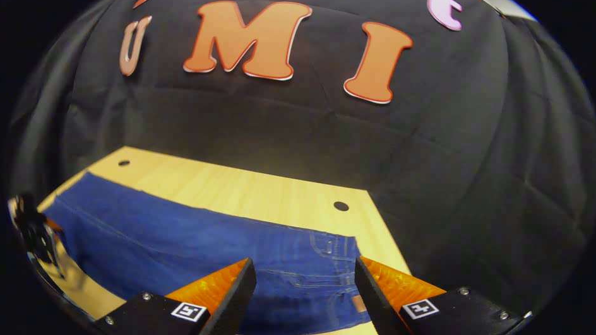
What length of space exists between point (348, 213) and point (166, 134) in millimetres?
684

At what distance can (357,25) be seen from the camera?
41.7 cm

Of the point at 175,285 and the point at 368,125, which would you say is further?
the point at 368,125

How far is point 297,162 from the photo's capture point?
25.57 inches

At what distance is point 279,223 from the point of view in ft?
1.553

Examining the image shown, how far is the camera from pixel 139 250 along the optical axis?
27.4 centimetres

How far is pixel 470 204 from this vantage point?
21.62 inches

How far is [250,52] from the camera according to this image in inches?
18.15

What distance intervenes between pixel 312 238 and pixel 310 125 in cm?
35.4

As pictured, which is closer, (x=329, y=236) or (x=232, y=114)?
(x=329, y=236)

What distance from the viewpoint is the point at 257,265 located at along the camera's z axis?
0.334 meters

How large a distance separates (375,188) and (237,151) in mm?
505

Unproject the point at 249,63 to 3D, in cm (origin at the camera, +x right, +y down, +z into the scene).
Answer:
(-13.3, -32.7, 47.9)

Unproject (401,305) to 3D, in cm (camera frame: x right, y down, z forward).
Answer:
(5.1, 7.7, 6.7)

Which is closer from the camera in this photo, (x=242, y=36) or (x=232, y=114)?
(x=242, y=36)

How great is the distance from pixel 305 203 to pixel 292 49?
0.498 meters

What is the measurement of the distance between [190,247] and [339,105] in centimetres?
54.7

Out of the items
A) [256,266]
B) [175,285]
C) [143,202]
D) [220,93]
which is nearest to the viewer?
[175,285]

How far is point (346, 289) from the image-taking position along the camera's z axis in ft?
0.982

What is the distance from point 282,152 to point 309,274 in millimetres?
416

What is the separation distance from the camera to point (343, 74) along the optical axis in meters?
0.498

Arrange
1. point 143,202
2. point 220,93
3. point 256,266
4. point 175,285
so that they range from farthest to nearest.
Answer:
point 220,93, point 143,202, point 256,266, point 175,285

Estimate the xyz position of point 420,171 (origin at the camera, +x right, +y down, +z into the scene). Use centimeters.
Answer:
(43.1, 1.5, 61.8)
